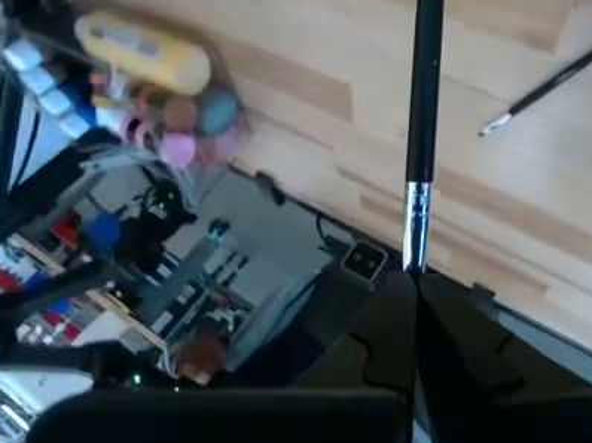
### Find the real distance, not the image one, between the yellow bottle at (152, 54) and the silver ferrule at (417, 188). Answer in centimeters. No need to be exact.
44cm

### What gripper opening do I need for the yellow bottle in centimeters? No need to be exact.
5cm

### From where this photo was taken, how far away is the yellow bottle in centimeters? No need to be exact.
46cm

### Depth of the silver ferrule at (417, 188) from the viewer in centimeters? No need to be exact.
11cm

